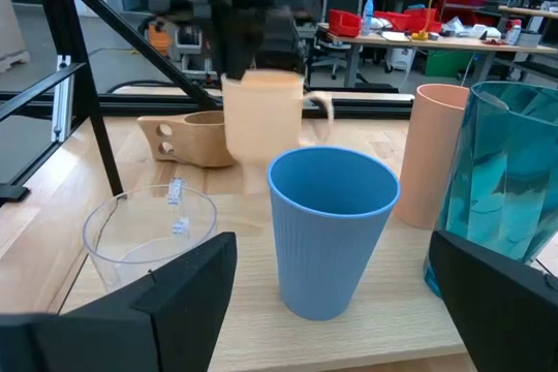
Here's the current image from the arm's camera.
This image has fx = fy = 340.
Input: To drag the tan mug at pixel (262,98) away from the teal tumbler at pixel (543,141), should I pull it rightward in the picture?
Output: no
Input: In standard image coordinates, is the x value of the teal tumbler greater than half the image width?
Output: yes
Input: Judging by the camera image, is 'the gripper is not to the right of the tan mug' false or true?
Output: false
Input: If a robot cleared objects in order of distance from the camera, farthest first, would the teal tumbler be cleared before the tan mug?
Output: no
Input: If a second camera were placed far out along the first camera's view direction, facing back at it, which object would it see as closer, the teal tumbler or the tan mug?
Output: the tan mug
